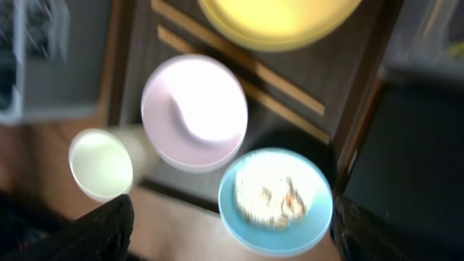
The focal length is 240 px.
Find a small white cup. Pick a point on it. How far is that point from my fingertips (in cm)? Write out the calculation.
Where the fingertips would meet: at (229, 215), depth ≈ 9.5 cm
Small white cup: at (113, 156), depth ≈ 25.5 cm
Forward = object depth - fingertip depth = 25.5 - 9.5 = 16.0 cm
Right of the fingertips ≈ -12.7 cm
Down from the fingertips ≈ -0.6 cm
Straight-line distance = √(forward² + right² + down²) = √(16.0² + (-12.7)² + (-0.6)²) = 20.4 cm
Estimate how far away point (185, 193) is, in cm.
32.4
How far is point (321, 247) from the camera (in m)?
0.292
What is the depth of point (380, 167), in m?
0.260
